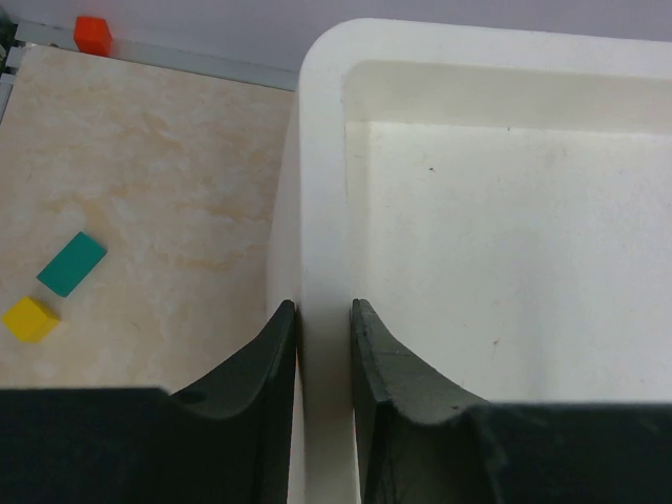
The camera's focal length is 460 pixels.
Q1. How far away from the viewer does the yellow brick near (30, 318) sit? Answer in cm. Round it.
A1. 33

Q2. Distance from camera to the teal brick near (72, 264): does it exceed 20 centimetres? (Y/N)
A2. Y

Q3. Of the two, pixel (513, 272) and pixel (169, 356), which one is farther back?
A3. pixel (169, 356)

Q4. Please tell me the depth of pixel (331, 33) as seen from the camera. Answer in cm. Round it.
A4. 15

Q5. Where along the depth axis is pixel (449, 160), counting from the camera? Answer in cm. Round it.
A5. 18

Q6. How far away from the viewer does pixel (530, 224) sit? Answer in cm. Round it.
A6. 18

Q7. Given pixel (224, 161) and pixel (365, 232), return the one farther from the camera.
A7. pixel (224, 161)

